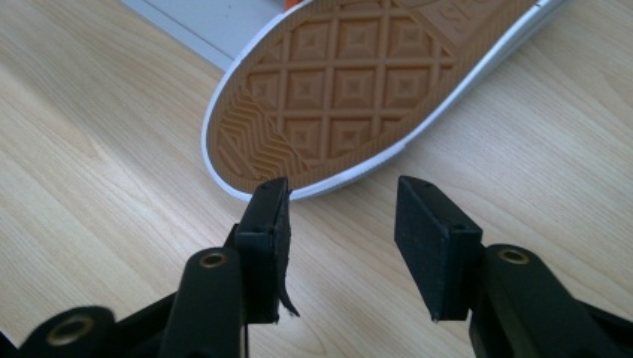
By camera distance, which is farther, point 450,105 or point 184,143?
point 184,143

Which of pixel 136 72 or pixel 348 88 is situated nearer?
pixel 348 88

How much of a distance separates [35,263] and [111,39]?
0.161 metres

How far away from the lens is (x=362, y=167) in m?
0.151

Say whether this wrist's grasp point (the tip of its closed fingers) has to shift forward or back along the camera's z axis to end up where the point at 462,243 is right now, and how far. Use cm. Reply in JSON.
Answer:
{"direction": "back", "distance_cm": 4.1}

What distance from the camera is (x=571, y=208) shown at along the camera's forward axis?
7.38 inches

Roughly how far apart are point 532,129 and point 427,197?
0.153 metres

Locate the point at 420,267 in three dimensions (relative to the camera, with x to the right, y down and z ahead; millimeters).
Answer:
(28, 23, 86)

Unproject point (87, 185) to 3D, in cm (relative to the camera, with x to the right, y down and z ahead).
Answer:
(-15.2, 0.4, 21.5)

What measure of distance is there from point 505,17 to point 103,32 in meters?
0.256

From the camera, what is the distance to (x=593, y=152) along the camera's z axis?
0.191 metres

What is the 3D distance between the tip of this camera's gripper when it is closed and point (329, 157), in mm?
47

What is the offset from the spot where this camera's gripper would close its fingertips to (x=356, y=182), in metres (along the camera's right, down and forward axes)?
(0.016, -0.007, 0.088)

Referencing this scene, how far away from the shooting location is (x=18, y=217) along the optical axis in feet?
0.707

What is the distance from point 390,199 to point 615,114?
145 millimetres

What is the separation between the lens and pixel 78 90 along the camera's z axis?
226mm

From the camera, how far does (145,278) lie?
0.202 meters

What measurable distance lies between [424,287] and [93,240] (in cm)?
21.3

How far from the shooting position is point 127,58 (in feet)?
0.745

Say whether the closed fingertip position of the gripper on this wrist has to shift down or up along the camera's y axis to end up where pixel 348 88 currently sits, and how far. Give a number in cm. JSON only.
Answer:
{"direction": "up", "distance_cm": 5.1}

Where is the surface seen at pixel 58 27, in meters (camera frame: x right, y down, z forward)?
(-0.188, -0.112, 0.236)

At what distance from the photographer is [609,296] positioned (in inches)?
7.02

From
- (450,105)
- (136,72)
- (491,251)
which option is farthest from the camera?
(136,72)

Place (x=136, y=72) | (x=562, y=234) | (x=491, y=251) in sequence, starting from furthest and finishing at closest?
(x=136, y=72)
(x=562, y=234)
(x=491, y=251)

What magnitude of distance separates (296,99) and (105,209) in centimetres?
15.0

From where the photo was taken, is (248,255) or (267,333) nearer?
(248,255)

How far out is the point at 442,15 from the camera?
14.7 cm
